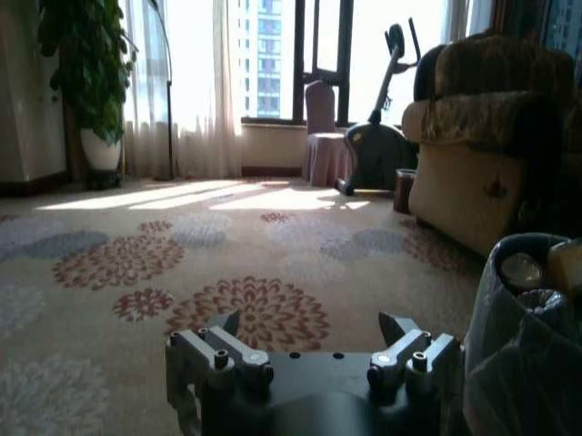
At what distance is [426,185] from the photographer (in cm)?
203.2

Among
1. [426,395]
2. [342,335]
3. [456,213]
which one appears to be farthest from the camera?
[456,213]

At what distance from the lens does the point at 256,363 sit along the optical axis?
0.123 meters

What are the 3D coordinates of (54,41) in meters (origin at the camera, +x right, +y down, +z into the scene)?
(-1.946, -1.091, 2.375)

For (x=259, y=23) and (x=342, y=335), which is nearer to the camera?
(x=342, y=335)

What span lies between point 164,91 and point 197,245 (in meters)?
2.251

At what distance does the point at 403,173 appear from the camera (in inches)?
94.90

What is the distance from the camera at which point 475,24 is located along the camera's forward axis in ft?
12.312

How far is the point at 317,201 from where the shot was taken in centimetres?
270.8

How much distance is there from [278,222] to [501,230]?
1.294 metres

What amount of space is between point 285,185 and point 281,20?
5.207ft

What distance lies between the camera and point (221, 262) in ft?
4.851

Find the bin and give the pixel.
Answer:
[522,364]

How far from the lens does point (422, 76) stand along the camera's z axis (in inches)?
79.96

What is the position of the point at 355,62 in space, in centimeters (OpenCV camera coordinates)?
(79.4, -156.0, 385.3)

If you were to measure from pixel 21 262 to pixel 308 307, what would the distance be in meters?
1.370

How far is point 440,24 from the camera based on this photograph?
3920mm

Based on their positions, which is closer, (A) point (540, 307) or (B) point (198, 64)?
(A) point (540, 307)
